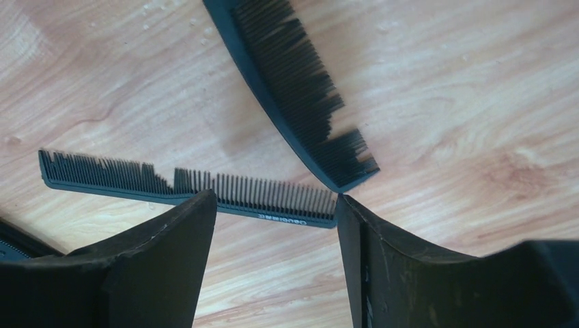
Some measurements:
Operator: How far should the end effector advance along its axis to be level with the long black comb at x=276, y=58? No need to be exact.
Robot: 0.04 m
